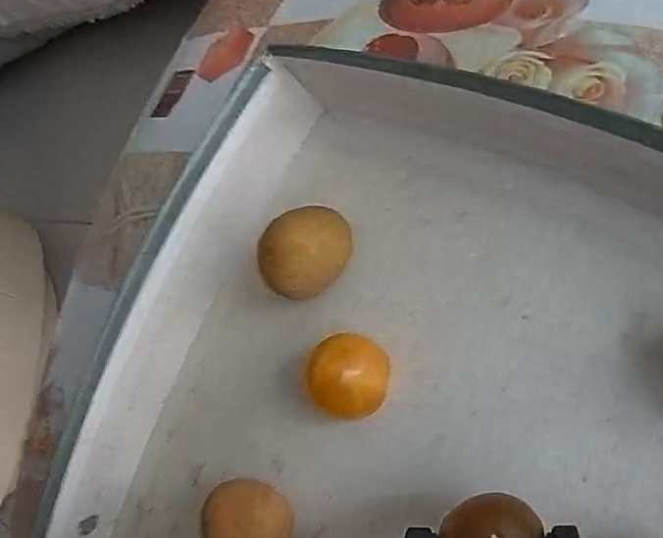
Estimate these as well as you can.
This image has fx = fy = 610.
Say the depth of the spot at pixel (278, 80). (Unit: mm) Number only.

187

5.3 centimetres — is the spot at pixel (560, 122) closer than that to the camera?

no

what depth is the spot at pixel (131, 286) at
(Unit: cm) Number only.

18

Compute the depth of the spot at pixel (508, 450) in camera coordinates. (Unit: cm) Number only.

13

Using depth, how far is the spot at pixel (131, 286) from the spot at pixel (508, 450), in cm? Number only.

12

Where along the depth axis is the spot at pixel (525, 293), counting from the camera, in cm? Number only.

14

